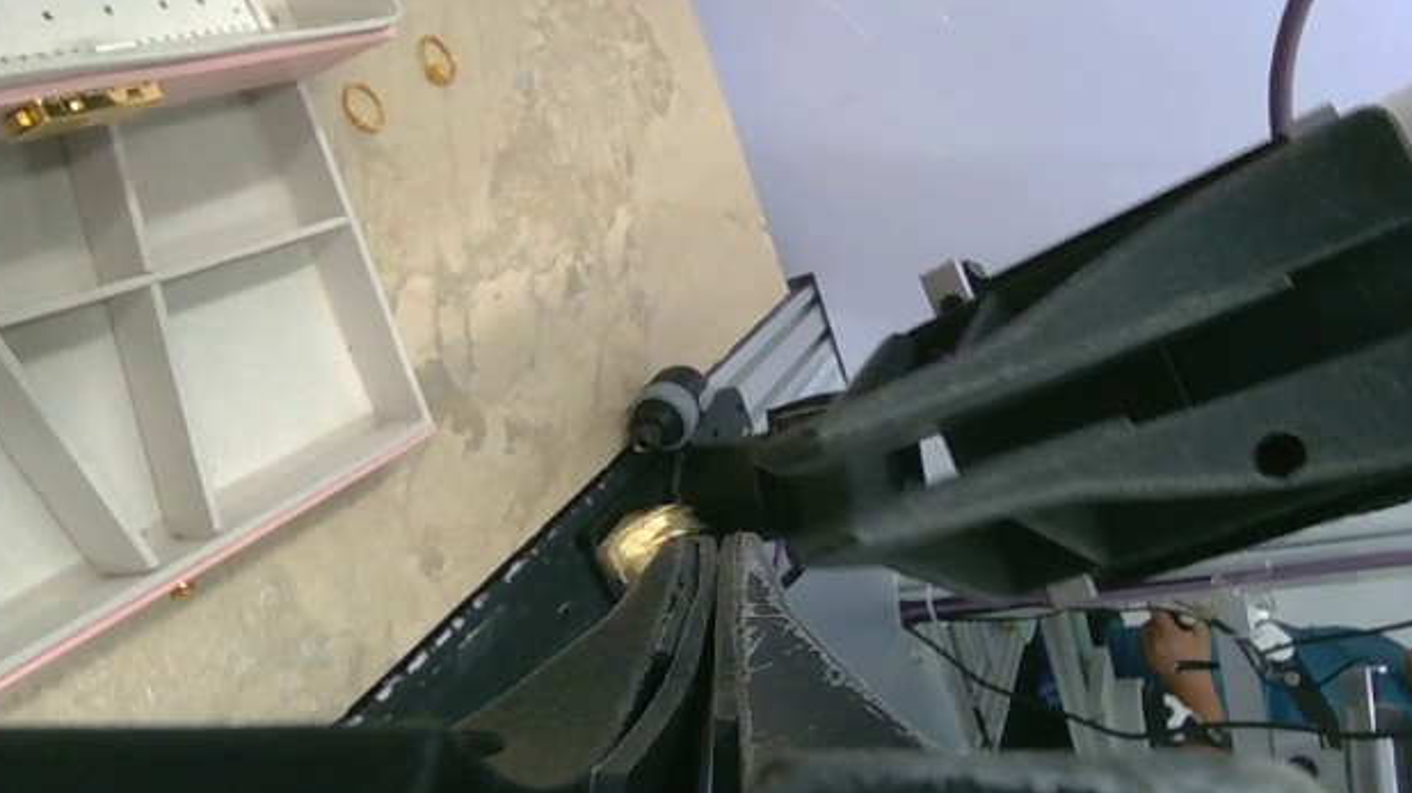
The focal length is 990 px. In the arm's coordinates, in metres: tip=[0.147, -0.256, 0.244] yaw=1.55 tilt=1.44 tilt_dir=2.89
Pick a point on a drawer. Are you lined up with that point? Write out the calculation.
Drawer: at (97, 369)
Going straight down, the gripper lands at: (717, 556)
Error right in the image ≈ 0.007 m (measured in the arm's xy plane; from this camera angle, the point appears left of the landing spot)
Error up in the image ≈ 0.093 m
Image right, in the arm's axes = (cos(yaw), sin(yaw)) = (cos(1.55), sin(1.55)) = (0.021, 1.000)
Image up, in the arm's axes = (-sin(yaw), cos(yaw)) = (-1.000, 0.021)
Move = error right × image right + error up × image up = 0.007 × (0.021, 1.000) + 0.093 × (-1.000, 0.021) = (-0.093, 0.009) m
Target = tip + move = (0.147, -0.256) + (-0.093, 0.009) = (0.054, -0.247) m
Distance to move = √((-0.093)² + 0.009²) = 0.093 m
Lined up (within 0.02 m)? 0.093 ≥ 0.02, so no
